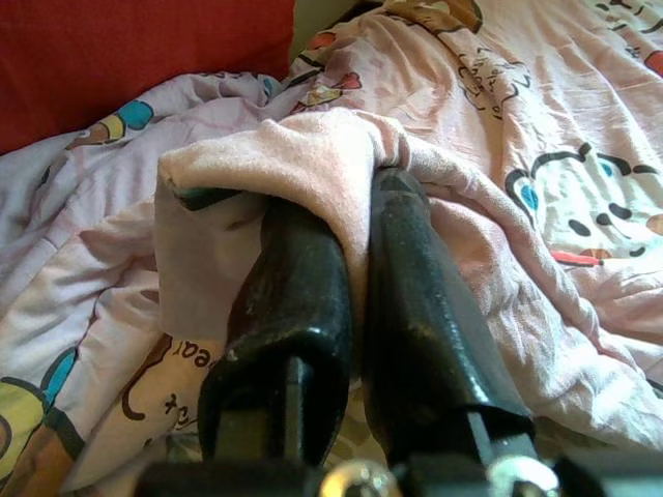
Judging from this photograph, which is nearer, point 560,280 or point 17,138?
point 560,280

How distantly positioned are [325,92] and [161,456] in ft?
1.405

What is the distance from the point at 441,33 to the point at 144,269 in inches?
21.10

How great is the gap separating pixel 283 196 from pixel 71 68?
15.40 inches

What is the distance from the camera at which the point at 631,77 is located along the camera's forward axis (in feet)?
1.774

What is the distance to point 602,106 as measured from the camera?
51.0cm

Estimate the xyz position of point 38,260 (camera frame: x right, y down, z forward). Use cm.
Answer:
(-19.7, 1.1, 28.4)

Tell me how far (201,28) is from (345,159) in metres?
0.457

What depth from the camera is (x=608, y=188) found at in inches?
17.06

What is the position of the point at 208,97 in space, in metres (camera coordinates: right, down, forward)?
(-0.145, -0.180, 0.508)

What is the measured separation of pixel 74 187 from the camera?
0.344 metres

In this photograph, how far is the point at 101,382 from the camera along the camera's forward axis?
262 millimetres

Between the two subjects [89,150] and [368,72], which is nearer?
[89,150]

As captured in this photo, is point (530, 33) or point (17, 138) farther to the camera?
point (530, 33)

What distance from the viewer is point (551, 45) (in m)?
0.595

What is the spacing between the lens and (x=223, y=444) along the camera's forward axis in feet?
0.212

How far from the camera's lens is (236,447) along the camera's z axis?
64 mm
